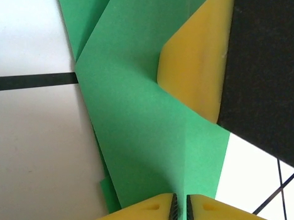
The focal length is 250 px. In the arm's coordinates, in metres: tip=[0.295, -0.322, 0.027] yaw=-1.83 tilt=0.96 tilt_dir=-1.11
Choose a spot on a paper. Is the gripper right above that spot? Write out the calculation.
Paper: at (136, 119)
Going straight down, the gripper lands at: (173, 203)
Error right in the image ≈ -0.017 m
Error up in the image ≈ 0.032 m
Image right, in the arm's axes = (cos(yaw), sin(yaw)) = (cos(-1.83), sin(-1.83)) = (-0.256, -0.967)
Image up, in the arm's axes = (-sin(yaw), cos(yaw)) = (0.967, -0.256)
Move = error right × image right + error up × image up = -0.017 × (-0.256, -0.967) + 0.032 × (0.967, -0.256) = (0.035, 0.008) m
New position = tip + move = (0.295, -0.322) + (0.035, 0.008) = (0.330, -0.314) m
Distance to move = √(0.035² + 0.008²) = 0.036 m
Lined up (within 0.02 m)? 0.036 ≥ 0.02, so no
